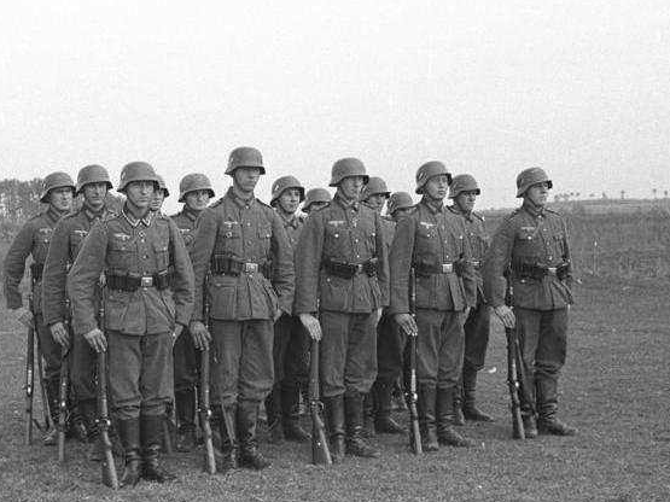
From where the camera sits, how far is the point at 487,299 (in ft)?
28.3

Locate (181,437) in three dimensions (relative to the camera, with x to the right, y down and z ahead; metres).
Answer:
(-1.42, 1.73, 8.42)

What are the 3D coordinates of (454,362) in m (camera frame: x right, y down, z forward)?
(1.10, 1.03, 8.32)

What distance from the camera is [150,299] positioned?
7.00 m

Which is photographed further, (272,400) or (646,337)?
(646,337)

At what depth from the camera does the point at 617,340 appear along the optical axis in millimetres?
14809

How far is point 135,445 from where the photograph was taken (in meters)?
6.97

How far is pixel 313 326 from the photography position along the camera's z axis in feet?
24.8

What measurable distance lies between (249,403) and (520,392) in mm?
2697

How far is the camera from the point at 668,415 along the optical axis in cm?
906

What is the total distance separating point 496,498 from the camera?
628cm

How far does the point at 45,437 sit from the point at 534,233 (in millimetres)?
5024

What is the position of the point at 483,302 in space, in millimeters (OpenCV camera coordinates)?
(1562, 540, 9475)

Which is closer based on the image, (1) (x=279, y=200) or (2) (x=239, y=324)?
(2) (x=239, y=324)

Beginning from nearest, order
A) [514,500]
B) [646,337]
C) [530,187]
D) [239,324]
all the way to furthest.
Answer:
1. [514,500]
2. [239,324]
3. [530,187]
4. [646,337]

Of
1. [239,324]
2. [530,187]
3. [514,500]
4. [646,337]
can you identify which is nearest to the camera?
[514,500]

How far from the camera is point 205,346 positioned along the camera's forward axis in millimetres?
7312

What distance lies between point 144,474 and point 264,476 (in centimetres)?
93

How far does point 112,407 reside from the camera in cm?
702

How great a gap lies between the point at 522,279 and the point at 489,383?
3400 mm

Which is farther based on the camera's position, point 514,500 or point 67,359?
point 67,359

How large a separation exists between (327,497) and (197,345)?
178 centimetres

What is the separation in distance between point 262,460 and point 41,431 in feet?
9.16
